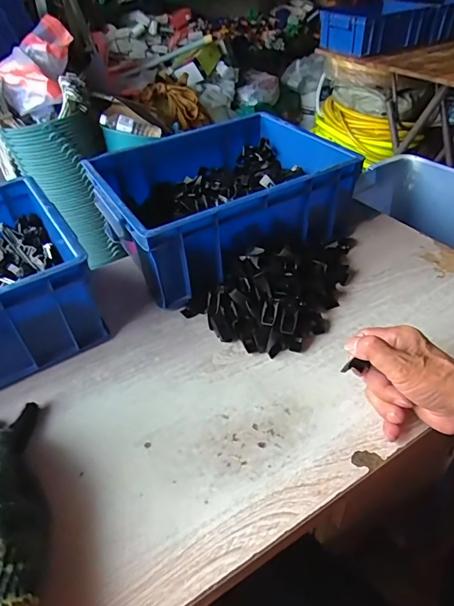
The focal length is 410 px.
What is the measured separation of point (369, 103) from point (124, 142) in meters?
1.142

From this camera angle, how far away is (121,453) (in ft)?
1.327

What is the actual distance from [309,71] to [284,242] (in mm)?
2309

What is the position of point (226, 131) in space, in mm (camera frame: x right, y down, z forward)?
(-1, -293, 706)

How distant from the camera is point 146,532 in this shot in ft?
1.153

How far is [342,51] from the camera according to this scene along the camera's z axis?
1.549 meters

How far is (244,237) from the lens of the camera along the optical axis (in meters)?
0.546

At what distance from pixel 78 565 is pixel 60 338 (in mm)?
240

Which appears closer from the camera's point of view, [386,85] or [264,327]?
[264,327]

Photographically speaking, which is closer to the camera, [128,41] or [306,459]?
[306,459]

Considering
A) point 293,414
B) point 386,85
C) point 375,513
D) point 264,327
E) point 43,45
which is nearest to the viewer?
point 293,414

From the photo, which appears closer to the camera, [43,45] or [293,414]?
[293,414]

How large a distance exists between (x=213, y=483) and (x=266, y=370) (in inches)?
5.55

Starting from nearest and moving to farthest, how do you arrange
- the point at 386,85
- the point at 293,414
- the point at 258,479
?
the point at 258,479
the point at 293,414
the point at 386,85

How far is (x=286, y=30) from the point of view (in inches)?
97.36

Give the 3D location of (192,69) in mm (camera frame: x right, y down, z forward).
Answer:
(-176, -1208, 2134)

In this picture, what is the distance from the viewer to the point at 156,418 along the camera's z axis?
43.3 cm

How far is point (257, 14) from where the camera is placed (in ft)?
7.767

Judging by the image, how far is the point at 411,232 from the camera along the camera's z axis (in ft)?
2.146

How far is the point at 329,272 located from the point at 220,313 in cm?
16.5

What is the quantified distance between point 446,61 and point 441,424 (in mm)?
1487

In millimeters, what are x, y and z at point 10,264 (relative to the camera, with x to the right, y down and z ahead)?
(-299, -53, 571)

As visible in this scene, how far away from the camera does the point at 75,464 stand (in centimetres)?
39.9
